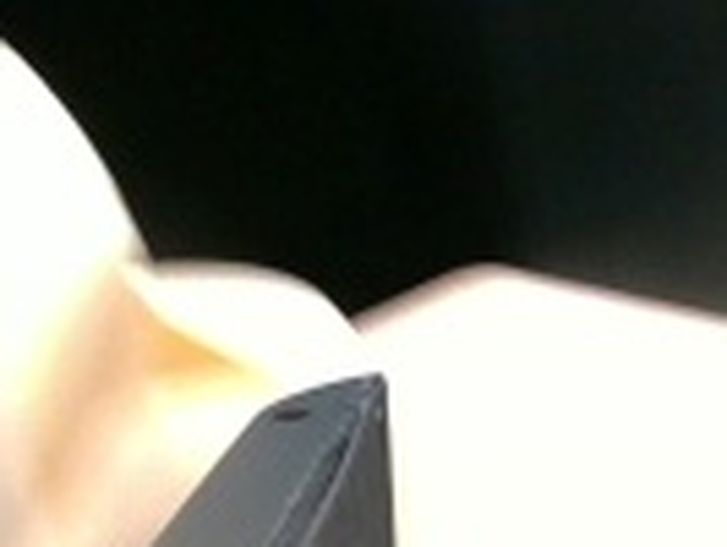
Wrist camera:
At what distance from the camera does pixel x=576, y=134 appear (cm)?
The camera is 140.0 centimetres from pixel x=576, y=134.
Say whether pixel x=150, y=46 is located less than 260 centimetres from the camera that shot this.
Yes.
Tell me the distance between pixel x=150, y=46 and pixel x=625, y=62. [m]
About 0.582 metres apart.
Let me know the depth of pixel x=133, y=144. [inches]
61.6 inches from the camera.
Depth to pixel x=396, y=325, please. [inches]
I'd say 27.3 inches.
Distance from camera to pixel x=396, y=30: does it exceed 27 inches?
Yes.
